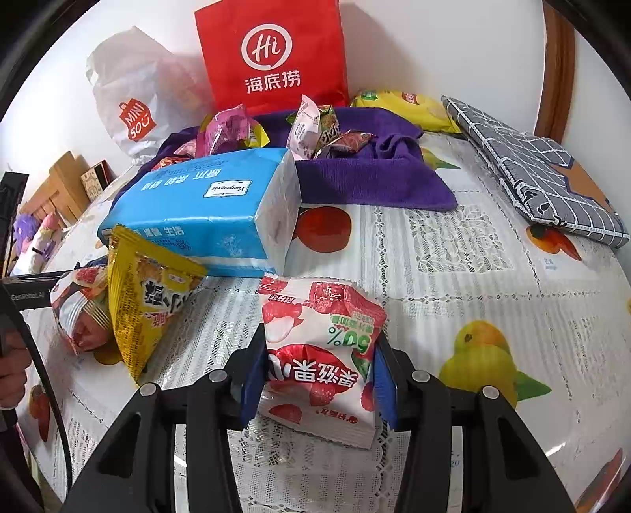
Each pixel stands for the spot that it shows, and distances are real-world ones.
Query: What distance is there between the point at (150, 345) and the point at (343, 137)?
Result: roughly 256 mm
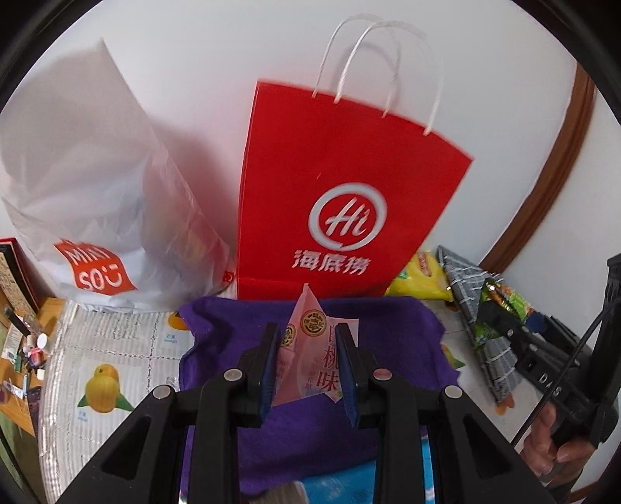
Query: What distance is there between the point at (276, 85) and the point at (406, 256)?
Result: roughly 255 mm
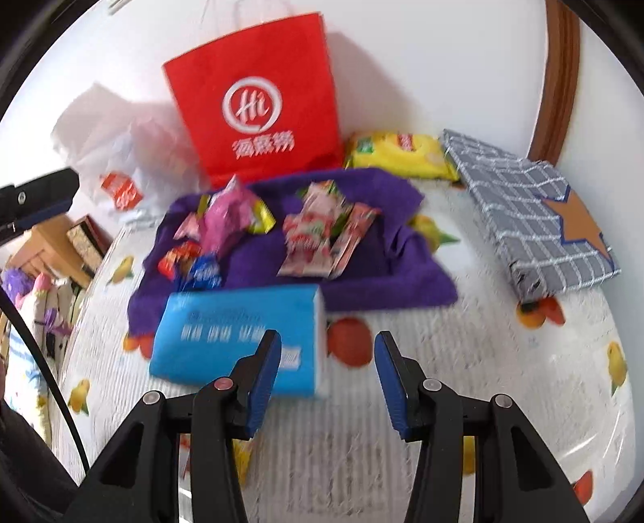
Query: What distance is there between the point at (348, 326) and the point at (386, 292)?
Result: roughly 50 mm
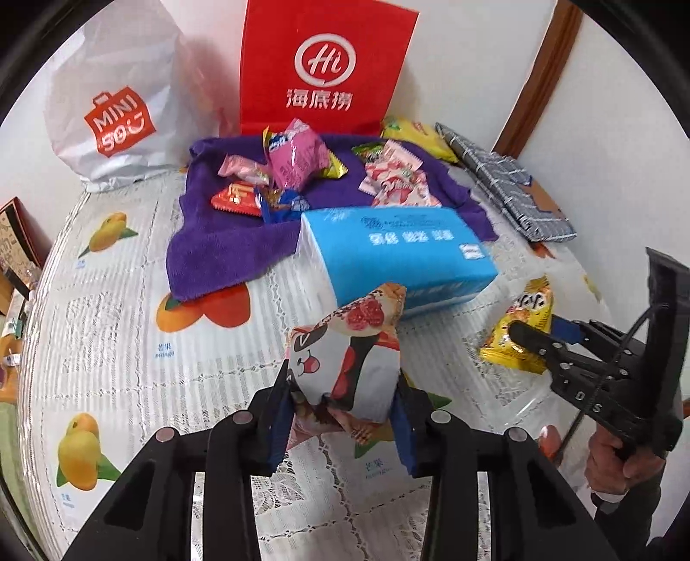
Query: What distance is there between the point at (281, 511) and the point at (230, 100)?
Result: roughly 541 mm
